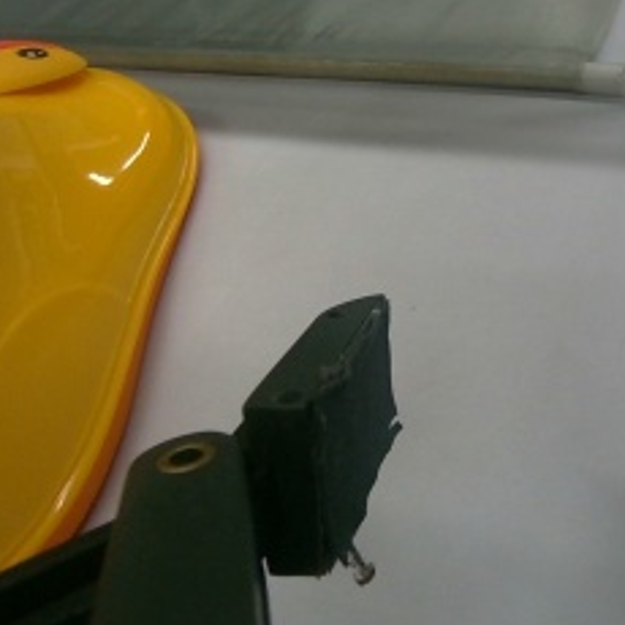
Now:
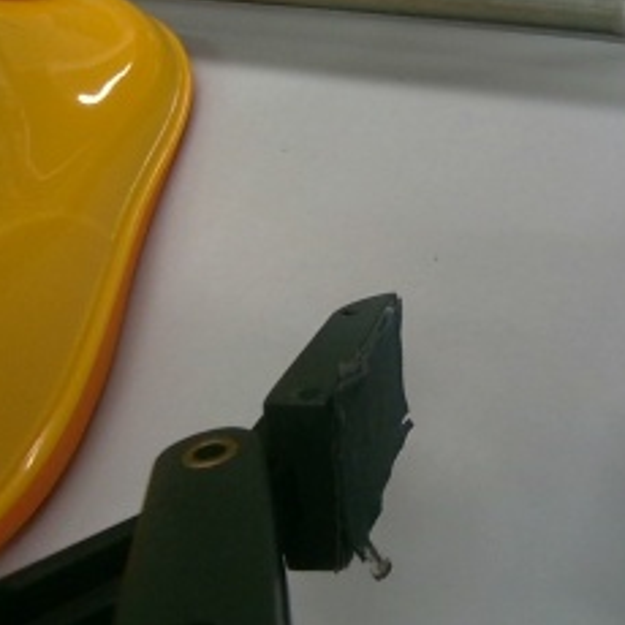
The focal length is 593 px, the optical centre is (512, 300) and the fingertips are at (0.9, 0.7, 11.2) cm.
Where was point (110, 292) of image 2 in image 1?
[127, 349]
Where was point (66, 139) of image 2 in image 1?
[87, 212]
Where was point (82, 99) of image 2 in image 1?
[100, 180]
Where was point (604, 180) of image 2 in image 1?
[568, 229]
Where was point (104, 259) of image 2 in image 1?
[122, 321]
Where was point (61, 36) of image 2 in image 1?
[84, 123]
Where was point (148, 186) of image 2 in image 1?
[160, 251]
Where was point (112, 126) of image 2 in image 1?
[130, 197]
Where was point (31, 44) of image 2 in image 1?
[58, 133]
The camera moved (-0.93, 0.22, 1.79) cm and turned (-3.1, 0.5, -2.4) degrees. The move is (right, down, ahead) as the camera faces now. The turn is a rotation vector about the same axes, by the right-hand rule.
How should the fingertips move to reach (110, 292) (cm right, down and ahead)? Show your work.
Same point in image 1: (127, 349)
Lens distortion: small
Corrected for the turn = (127, 349) rotated by (3.1, -0.5, 2.4) degrees = (119, 301)
Disparity in x = 119 − 110 = 9 px, too small to triangulate
Depth ≈ 14.8 cm
Right of the camera ≈ -10.2 cm
Down from the camera ≈ -0.2 cm
From the fingertips = (right, down, depth) − fingertips = (-10.2, -0.2, 14.8) − (0.9, 0.7, 11.2) = (-11.1, -0.9, 3.6) cm
Is that point where the fingertips would close? no
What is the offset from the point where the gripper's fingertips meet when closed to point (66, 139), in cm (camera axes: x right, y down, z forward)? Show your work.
Same point in image 1: (87, 212)
Lens distortion: small
Corrected for the turn = (87, 212) rotated by (3.1, -0.5, 2.4) degrees = (79, 160)
Disparity in y = 160 − 139 = 21 px
Pixels from centre = 160 − 300 = -140 px
Depth = (focal length × move down − pixels from centre × move ahead) / disparity = (593 × 0.22 − (-140) × 1.79) / 21 = (130.46 − (-250.6)) / 21 = 381.06 / 21 = 18.1 cm
Right of the camera ≈ -13.8 cm
Down from the camera ≈ -5.0 cm
From the fingertips = (right, down, depth) − fingertips = (-13.8, -5.0, 18.1) − (0.9, 0.7, 11.2) = (-14.7, -5.7, 6.9) cm
Is that point where the fingertips would close? no
